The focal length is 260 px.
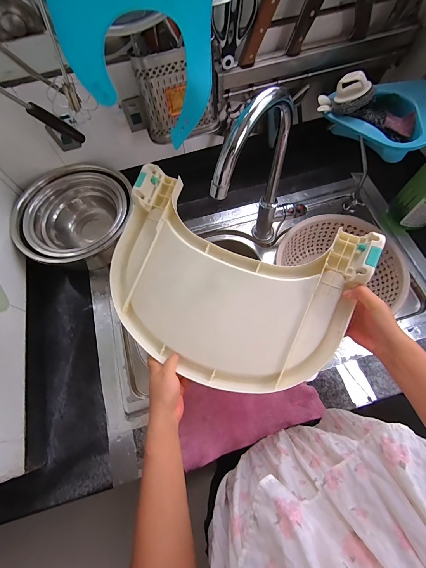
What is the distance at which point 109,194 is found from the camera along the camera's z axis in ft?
2.067

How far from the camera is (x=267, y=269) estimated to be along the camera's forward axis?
45.6 cm

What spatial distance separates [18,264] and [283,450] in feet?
2.062

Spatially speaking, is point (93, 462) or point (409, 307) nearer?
point (93, 462)

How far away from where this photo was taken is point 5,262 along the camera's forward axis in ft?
1.784

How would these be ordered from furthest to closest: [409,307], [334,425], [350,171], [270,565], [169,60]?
[350,171]
[409,307]
[169,60]
[334,425]
[270,565]

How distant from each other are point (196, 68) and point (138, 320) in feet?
1.327

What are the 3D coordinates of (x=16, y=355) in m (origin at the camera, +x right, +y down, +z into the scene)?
(-0.370, 0.136, 0.494)

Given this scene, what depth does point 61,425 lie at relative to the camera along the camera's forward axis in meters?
0.527

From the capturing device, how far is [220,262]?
477 millimetres

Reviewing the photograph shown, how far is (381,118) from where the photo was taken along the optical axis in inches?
20.76

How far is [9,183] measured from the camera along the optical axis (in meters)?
0.621

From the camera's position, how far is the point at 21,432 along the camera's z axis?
1.516 ft

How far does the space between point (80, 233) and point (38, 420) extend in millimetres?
430

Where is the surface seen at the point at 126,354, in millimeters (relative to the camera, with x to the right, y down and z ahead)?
(-190, 156, 576)

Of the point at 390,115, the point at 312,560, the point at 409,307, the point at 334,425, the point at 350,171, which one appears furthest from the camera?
the point at 350,171

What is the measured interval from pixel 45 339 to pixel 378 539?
650 mm

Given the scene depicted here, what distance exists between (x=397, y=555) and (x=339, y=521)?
0.044 metres

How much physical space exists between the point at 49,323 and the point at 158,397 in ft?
1.241

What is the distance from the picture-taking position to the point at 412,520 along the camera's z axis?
0.178 meters

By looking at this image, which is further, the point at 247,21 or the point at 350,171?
the point at 350,171

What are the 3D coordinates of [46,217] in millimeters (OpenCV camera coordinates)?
(-383, -152, 602)

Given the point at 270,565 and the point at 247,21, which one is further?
the point at 247,21
